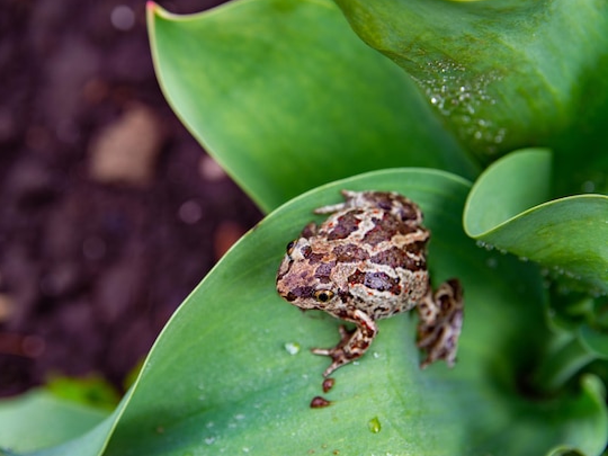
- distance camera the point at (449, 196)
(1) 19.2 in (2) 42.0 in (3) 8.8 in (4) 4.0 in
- 3
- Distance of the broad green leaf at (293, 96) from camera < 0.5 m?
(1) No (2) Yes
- 2
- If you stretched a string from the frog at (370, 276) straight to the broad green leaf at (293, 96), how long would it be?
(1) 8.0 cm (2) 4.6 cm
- 2
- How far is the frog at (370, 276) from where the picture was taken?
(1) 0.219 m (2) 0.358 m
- 1
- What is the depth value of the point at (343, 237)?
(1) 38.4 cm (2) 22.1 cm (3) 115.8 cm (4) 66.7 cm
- 2
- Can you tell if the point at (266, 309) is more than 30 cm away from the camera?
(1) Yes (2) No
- 2
